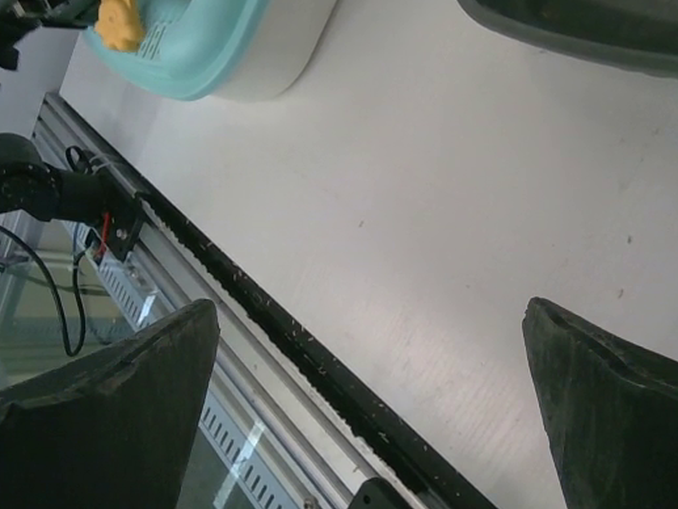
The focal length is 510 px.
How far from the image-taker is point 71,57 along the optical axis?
808 millimetres

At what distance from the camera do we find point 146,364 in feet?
0.346

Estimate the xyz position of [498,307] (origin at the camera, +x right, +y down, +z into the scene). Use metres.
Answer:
(0.106, 0.035, 0.331)

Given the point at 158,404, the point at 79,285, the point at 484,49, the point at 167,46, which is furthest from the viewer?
the point at 79,285

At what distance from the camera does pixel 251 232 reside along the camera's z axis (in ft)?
1.639

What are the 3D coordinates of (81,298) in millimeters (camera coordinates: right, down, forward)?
(-352, 60, 726)

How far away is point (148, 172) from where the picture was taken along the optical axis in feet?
2.074

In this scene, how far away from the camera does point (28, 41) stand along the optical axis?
811 mm

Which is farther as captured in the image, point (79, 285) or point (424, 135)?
point (79, 285)

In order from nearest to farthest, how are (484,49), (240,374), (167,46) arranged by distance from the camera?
(484,49) → (167,46) → (240,374)

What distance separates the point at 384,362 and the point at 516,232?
13.8cm

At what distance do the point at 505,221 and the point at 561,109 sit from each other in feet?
0.259

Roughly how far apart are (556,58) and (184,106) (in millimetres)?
421

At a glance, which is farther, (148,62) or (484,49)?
(148,62)

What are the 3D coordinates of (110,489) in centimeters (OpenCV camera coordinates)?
(-4.0, 4.1, 9.2)

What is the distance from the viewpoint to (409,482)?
0.365 metres

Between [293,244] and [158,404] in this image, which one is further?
[293,244]

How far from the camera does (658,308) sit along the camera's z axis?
0.271m

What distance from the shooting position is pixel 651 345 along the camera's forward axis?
0.892ft

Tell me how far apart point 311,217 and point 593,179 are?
23.3 cm

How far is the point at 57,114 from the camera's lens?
823mm

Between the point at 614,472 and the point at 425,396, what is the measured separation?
0.276m

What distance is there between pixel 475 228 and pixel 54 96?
2.580ft
